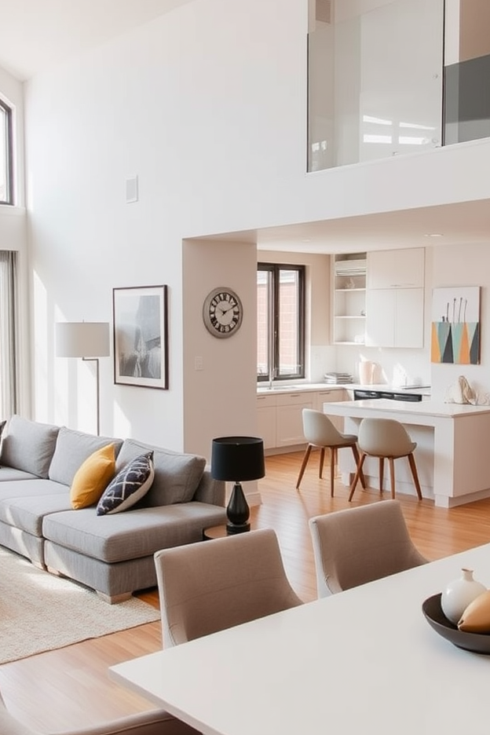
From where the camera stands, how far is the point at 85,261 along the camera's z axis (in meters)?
8.21

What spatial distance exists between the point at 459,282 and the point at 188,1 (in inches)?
139

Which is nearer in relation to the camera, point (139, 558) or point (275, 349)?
point (139, 558)

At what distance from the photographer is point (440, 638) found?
2137 mm

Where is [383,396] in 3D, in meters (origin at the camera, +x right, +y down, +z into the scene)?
(1.56, 0.33, 9.30)

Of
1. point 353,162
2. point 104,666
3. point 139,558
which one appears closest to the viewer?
point 104,666

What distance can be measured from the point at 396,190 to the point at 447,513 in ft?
9.65

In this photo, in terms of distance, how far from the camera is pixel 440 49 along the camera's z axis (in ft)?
17.3

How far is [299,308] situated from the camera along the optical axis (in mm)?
10560

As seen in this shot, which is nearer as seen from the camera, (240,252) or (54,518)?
(54,518)

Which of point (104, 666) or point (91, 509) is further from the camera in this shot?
point (91, 509)

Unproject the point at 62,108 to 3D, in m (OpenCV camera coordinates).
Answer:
(-1.87, -2.65, 8.45)

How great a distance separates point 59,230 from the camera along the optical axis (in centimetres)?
857

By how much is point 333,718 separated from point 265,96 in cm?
538

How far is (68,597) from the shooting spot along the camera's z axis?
15.8 feet

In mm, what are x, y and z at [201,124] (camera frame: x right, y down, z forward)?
(-362, -2018, 6863)

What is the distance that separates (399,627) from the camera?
7.27 ft

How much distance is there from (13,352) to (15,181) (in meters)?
1.88

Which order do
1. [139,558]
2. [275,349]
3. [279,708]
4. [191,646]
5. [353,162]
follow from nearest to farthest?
[279,708]
[191,646]
[139,558]
[353,162]
[275,349]

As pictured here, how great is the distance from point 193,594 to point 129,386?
5.31 meters

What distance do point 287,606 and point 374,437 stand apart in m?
4.51

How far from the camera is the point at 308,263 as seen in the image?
34.5 feet

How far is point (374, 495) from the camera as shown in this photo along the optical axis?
763 cm
